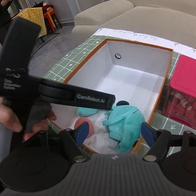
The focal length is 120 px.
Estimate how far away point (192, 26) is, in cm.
57.5
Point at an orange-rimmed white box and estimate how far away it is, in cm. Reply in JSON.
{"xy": [130, 85], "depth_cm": 37.8}
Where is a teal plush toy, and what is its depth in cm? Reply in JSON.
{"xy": [126, 124], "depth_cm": 24.9}
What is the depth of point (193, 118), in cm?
23.8
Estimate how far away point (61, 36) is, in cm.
191.7
